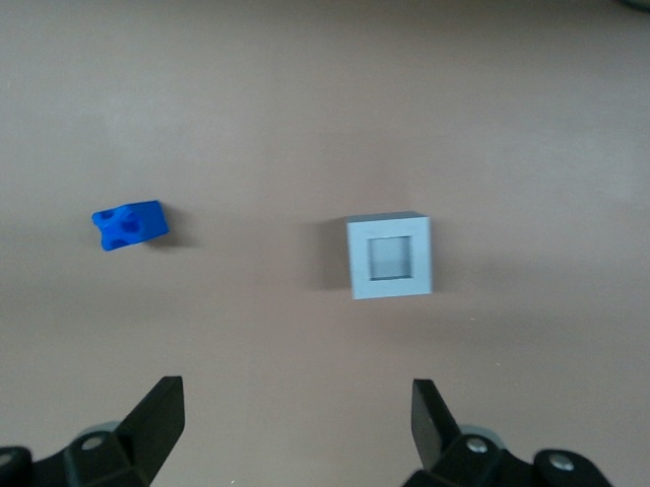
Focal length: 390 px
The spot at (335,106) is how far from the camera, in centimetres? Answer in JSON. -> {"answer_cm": 49.6}
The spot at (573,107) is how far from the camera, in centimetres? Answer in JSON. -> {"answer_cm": 49.6}
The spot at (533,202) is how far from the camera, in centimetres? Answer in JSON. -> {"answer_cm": 51.4}
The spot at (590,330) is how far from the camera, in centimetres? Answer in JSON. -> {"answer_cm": 54.0}
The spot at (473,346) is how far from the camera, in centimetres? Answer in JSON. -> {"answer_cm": 54.4}
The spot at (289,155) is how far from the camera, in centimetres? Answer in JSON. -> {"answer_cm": 50.5}
